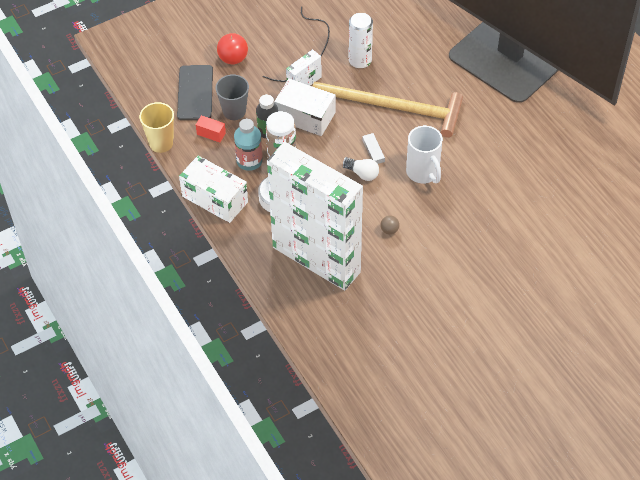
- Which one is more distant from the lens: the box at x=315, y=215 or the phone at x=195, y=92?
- the phone
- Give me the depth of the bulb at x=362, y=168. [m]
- 2.97 meters
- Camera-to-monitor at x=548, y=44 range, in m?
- 3.04 meters
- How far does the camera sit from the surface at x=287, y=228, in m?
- 2.81 meters
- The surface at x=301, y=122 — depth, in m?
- 3.07 meters
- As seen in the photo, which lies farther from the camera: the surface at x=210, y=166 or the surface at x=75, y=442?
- the surface at x=75, y=442
